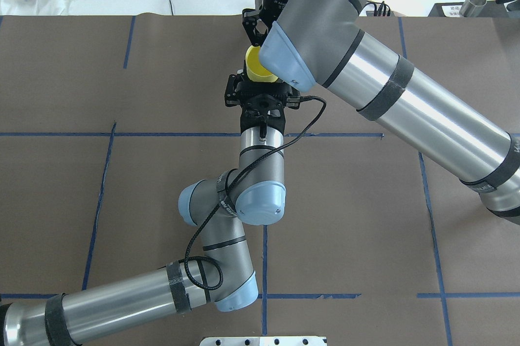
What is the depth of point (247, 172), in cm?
53.0
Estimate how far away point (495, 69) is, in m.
0.978
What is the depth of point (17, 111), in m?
0.916
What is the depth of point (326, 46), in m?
0.364
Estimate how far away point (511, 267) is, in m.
0.787
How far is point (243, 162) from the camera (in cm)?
54.7
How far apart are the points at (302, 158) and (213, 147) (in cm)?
23.3
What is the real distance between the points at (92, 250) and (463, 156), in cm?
77.4
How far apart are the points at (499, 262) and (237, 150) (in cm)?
67.6
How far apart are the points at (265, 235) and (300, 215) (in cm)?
9.6
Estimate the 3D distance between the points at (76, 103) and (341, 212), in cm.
76.3
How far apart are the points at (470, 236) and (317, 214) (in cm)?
36.5
